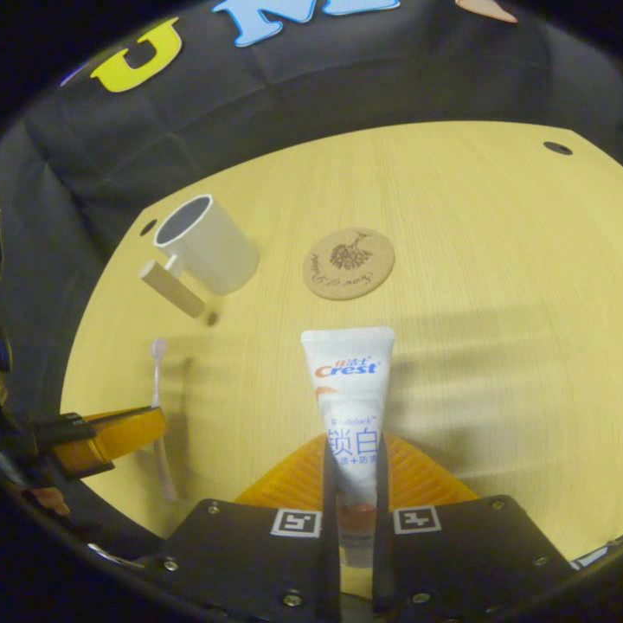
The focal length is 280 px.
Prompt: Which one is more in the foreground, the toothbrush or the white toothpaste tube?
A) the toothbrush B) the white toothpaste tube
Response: B

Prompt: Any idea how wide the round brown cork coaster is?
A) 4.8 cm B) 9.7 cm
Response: B

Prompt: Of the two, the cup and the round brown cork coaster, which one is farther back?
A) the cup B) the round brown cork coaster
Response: B

